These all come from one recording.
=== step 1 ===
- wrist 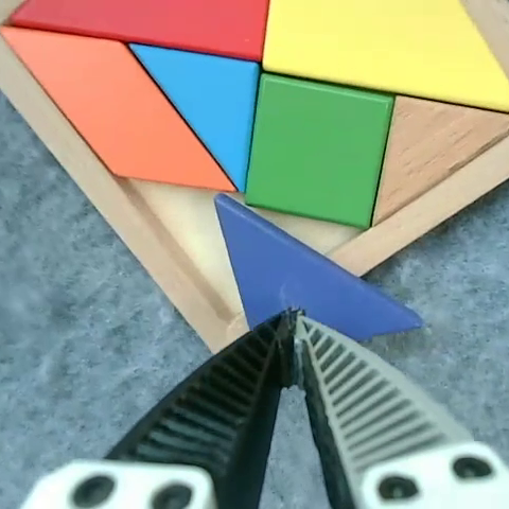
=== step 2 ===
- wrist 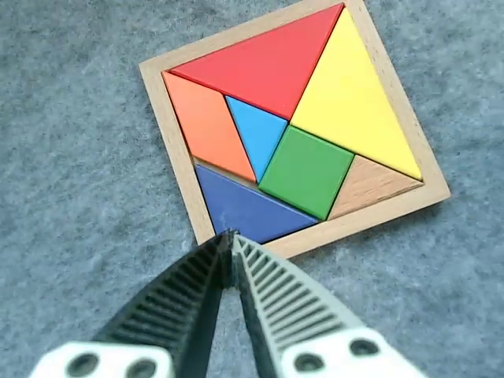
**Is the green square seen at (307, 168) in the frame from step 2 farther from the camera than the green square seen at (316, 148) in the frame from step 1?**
Yep.

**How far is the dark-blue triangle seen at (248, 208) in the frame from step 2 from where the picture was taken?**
17.3 centimetres.

